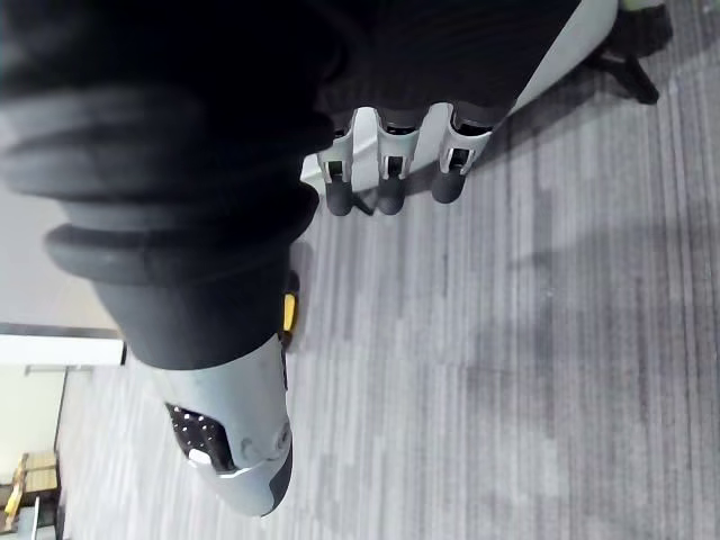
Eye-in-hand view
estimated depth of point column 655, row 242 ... 0.47 m
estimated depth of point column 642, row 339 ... 0.47 m
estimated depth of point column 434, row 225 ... 0.78 m
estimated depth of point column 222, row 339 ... 0.06 m
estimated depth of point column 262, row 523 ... 1.10 m
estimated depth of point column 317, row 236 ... 1.15 m
